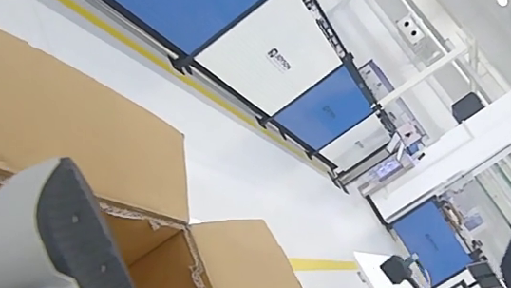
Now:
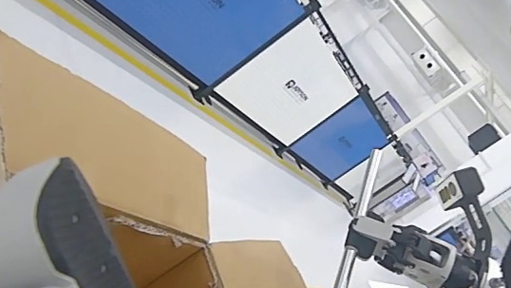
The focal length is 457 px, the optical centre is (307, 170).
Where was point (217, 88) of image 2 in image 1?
[198, 57]
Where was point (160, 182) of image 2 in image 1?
[136, 163]
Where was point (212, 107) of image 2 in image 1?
[192, 77]
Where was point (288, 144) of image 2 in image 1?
[271, 114]
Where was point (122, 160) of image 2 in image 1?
[92, 141]
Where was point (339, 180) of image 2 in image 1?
[323, 150]
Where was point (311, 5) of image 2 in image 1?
out of view
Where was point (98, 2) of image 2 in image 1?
out of view
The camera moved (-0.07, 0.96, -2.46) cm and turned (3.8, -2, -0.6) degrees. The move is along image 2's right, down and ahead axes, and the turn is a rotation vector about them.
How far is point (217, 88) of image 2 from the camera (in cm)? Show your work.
In image 1: (198, 57)
Lens distortion: small
Corrected for the turn = (198, 57) rotated by (-3.8, 2, 0.6) degrees = (217, 88)
Disparity in x = 217 - 217 = 0 px, too small to triangulate
Estimated depth: about 355.0 cm
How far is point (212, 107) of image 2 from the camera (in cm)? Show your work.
In image 1: (192, 77)
Lens distortion: small
Corrected for the turn = (192, 77) rotated by (-3.8, 2, 0.6) degrees = (211, 108)
Disparity in x = 211 - 212 = -1 px, too small to triangulate
Estimated depth: about 369.2 cm
